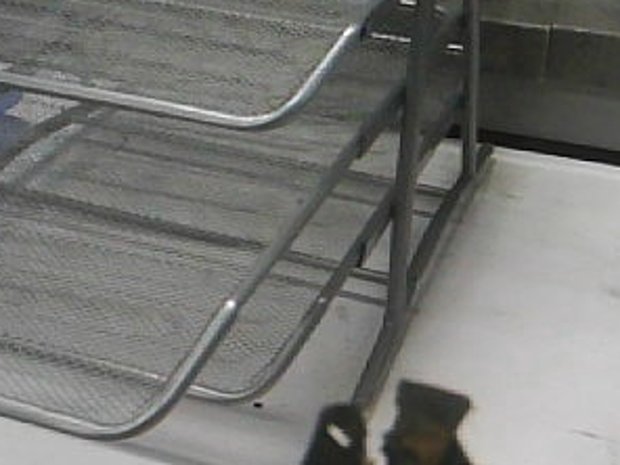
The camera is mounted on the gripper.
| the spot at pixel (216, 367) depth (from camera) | 472 mm |
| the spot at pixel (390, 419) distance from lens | 107 mm |
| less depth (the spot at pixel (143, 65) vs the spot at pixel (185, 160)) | the spot at pixel (143, 65) |
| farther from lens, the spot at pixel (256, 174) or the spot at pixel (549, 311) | the spot at pixel (256, 174) |
